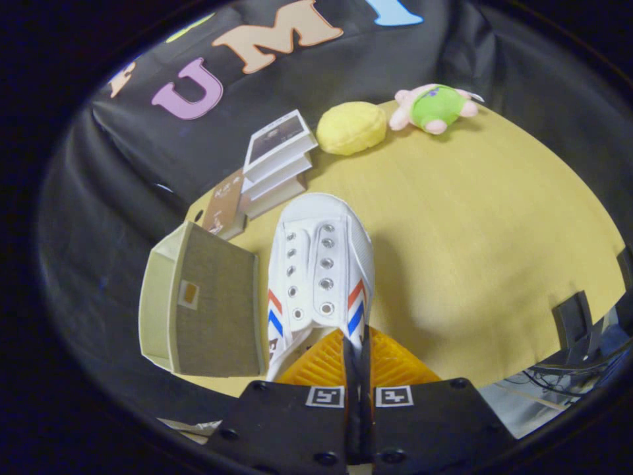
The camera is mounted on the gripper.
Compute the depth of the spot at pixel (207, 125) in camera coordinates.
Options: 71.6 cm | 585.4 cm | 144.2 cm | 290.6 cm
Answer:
71.6 cm
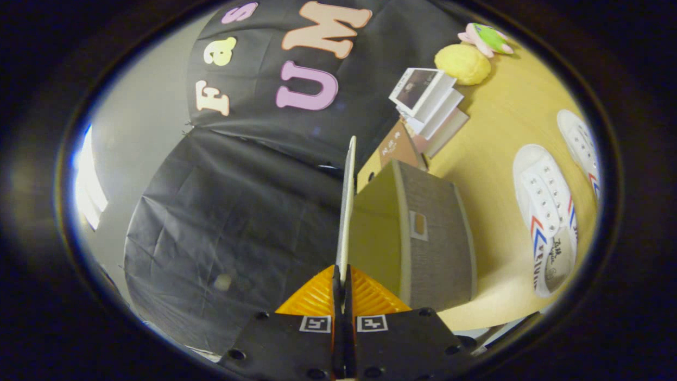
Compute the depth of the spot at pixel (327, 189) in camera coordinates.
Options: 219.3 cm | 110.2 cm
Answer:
110.2 cm
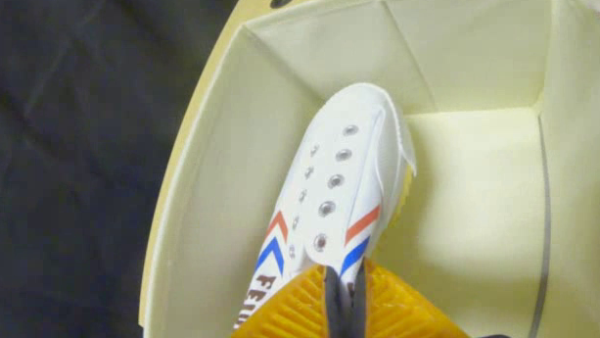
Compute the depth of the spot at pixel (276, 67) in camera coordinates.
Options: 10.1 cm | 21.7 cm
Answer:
21.7 cm
